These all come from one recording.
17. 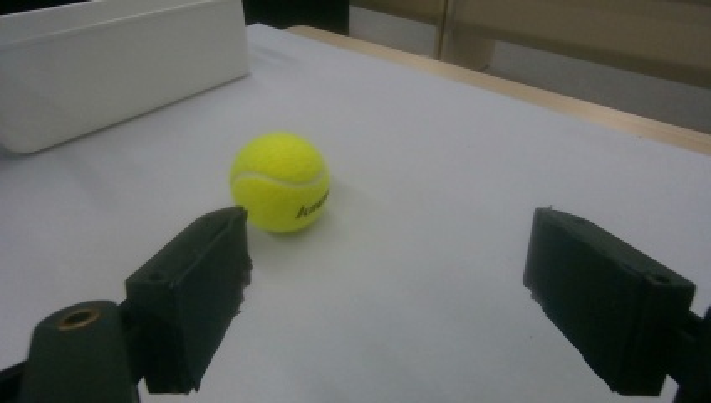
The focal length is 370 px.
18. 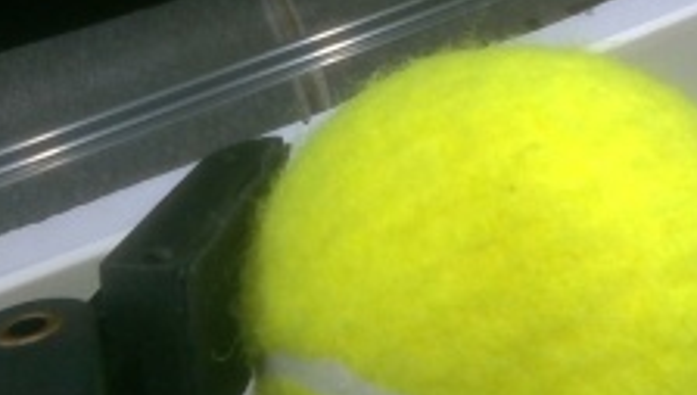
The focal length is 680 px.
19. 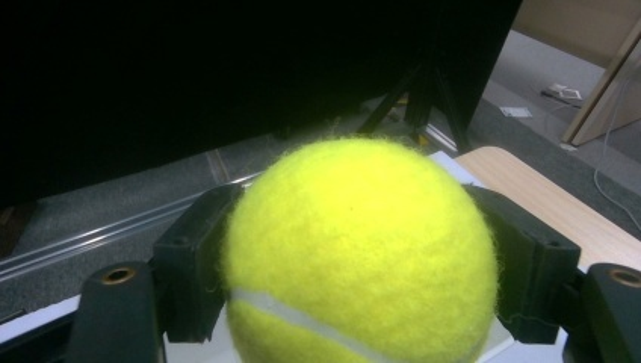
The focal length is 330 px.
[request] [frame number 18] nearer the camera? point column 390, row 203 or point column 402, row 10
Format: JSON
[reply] {"answer": "point column 390, row 203"}
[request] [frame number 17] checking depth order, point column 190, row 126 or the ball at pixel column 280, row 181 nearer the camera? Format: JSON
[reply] {"answer": "ball at pixel column 280, row 181"}
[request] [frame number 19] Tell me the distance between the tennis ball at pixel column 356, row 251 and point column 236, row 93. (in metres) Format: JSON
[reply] {"answer_m": 1.126}
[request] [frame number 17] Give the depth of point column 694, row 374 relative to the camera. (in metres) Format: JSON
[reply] {"answer_m": 0.060}
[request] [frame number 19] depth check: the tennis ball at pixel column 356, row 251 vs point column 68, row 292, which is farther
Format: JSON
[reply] {"answer": "point column 68, row 292"}
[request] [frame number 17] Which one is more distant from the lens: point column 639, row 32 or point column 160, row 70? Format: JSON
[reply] {"answer": "point column 639, row 32"}
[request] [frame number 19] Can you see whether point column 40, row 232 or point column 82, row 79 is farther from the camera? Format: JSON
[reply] {"answer": "point column 40, row 232"}
